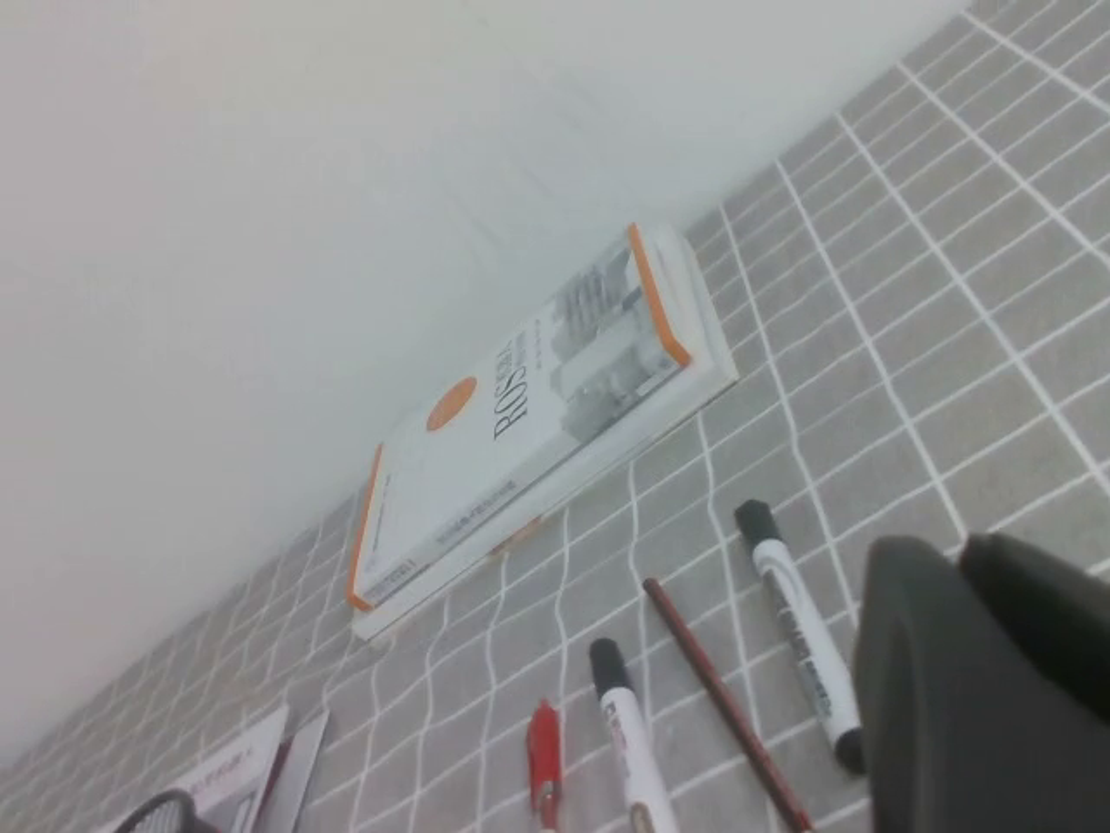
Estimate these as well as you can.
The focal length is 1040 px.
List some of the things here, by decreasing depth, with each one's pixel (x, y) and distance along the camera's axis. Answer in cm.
white book: [228, 788]; 60.7 cm
white book: [633, 344]; 59.3 cm
red pen: [543, 733]; 46.1 cm

